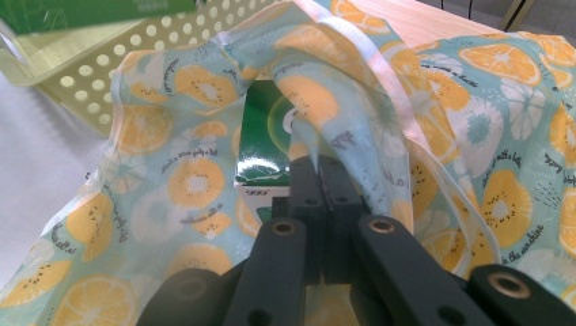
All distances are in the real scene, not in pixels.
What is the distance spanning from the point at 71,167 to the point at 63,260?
129 mm

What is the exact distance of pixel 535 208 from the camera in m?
0.16

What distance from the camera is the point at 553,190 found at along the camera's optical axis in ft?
0.54

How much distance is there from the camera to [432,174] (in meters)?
0.11

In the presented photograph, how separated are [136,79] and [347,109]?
0.15m

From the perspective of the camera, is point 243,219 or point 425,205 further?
point 243,219

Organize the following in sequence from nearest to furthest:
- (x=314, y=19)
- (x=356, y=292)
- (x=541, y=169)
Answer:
(x=356, y=292) → (x=314, y=19) → (x=541, y=169)

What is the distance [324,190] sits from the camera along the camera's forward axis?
0.291ft

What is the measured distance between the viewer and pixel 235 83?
18.7 centimetres

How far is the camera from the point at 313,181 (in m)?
0.09

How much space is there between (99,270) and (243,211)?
97 mm

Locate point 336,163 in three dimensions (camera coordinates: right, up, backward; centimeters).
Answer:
(1.7, 0.0, -10.3)

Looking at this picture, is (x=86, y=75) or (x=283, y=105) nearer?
(x=283, y=105)

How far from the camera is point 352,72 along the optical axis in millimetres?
120

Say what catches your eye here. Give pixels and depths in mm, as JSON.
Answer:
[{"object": "patterned bag", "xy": [379, 102], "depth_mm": 113}]

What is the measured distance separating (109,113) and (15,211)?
0.363ft

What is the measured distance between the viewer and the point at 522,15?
3.762 ft

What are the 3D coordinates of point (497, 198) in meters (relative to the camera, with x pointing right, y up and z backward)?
(0.119, -0.021, -0.166)
